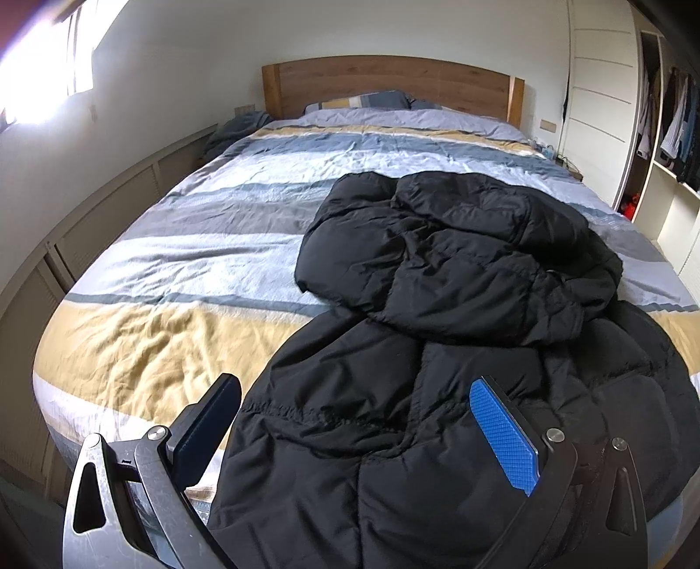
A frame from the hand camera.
what is distance of the spot at pixel (203, 321) to the camera
(in millimeters) A rough figure will do. 302 mm
Check the photo: how much farther is the spot at pixel (482, 101) than the spot at pixel (233, 300), in millimeters? A rough figure will do. 1037 mm
quick q: the spot at pixel (549, 271) farther from cam than the spot at pixel (441, 85)? True or false? false
Give an estimate of the distance between the spot at pixel (233, 300) and the spot at pixel (439, 125). (in millimeters) A rough figure will do. 1477 mm
What's the depth of the spot at pixel (293, 360) in this frame, in millimeters? A rough figure will do. 222 mm
What's the distance to the spot at pixel (439, 125) from the camera position, in millimeters? A rough figure will do. 1242 mm
